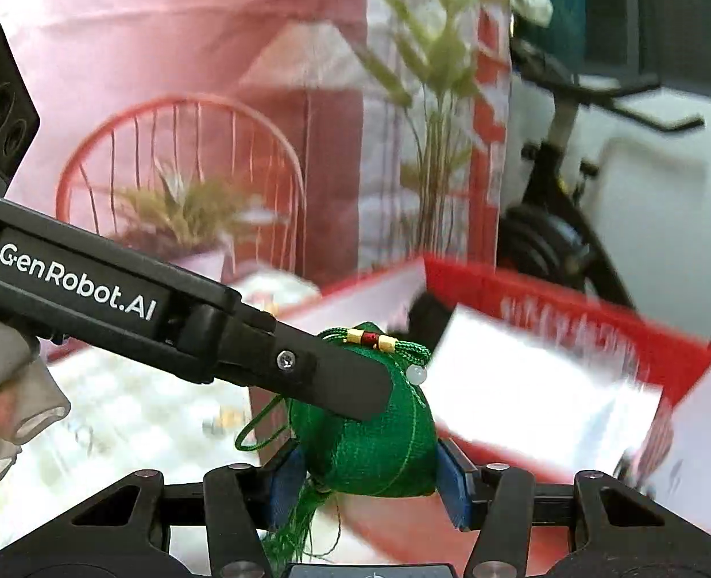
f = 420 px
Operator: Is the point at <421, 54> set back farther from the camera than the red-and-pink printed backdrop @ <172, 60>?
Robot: Yep
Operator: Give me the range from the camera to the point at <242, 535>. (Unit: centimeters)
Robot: 6.2
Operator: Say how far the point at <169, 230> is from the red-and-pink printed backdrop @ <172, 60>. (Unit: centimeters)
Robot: 26.3
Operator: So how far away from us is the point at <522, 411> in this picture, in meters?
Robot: 0.246
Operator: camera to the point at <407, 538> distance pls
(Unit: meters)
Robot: 0.219
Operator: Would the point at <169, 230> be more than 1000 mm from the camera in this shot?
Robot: Nope
